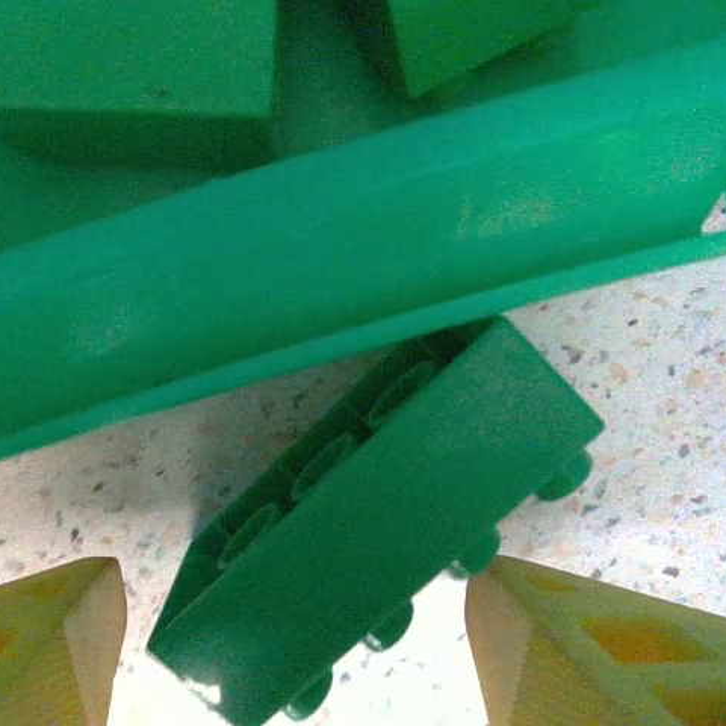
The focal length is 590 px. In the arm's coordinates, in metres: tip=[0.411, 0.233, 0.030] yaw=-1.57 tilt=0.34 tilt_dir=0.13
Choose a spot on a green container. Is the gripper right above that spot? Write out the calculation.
Green container: at (3, 303)
Spot straight below the gripper: (295, 588)
Gap right in the picture ≈ -0.025 m
Gap up in the picture ≈ 0.046 m
Picture right, in the arm's axes = (cos(yaw), sin(yaw)) = (cos(-1.57), sin(-1.57)) = (0.001, -1.000)
Picture up, in the arm's axes = (-sin(yaw), cos(yaw)) = (1.000, 0.001)
Move = gap right × picture right + gap up × picture up = -0.025 × (0.001, -1.000) + 0.046 × (1.000, 0.001) = (0.046, 0.025) m
Target = tip + move = (0.411, 0.233) + (0.046, 0.025) = (0.457, 0.258) m
Length of the move = √(0.046² + 0.025²) = 0.052 m
Lined up (within 0.02 m)? 0.052 ≥ 0.02, so no
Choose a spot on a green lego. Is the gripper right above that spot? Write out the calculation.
Green lego: at (460, 427)
Spot straight below the gripper: (295, 588)
Gap right in the picture ≈ 0.021 m
Gap up in the picture ≈ 0.030 m
Picture right, in the arm's axes = (cos(yaw), sin(yaw)) = (cos(-1.57), sin(-1.57)) = (0.001, -1.000)
Picture up, in the arm's axes = (-sin(yaw), cos(yaw)) = (1.000, 0.001)
Move = gap right × picture right + gap up × picture up = 0.021 × (0.001, -1.000) + 0.030 × (1.000, 0.001) = (0.030, -0.021) m
Target = tip + move = (0.411, 0.233) + (0.030, -0.021) = (0.441, 0.212) m
Length of the move = √(0.030² + (-0.021)²) = 0.037 m
Lined up (within 0.02 m)? 0.037 ≥ 0.02, so no
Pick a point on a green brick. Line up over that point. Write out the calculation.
Green brick: at (88, 82)
Spot straight below the gripper: (295, 588)
Gap right in the picture ≈ -0.020 m
Gap up in the picture ≈ 0.069 m
Picture right, in the arm's axes = (cos(yaw), sin(yaw)) = (cos(-1.57), sin(-1.57)) = (0.001, -1.000)
Picture up, in the arm's axes = (-sin(yaw), cos(yaw)) = (1.000, 0.001)
Move = gap right × picture right + gap up × picture up = -0.020 × (0.001, -1.000) + 0.069 × (1.000, 0.001) = (0.069, 0.020) m
Target = tip + move = (0.411, 0.233) + (0.069, 0.020) = (0.480, 0.253) m
Length of the move = √(0.069² + 0.020²) = 0.072 m
Lined up to begin with (within 0.02 m)? 0.072 ≥ 0.02, so no
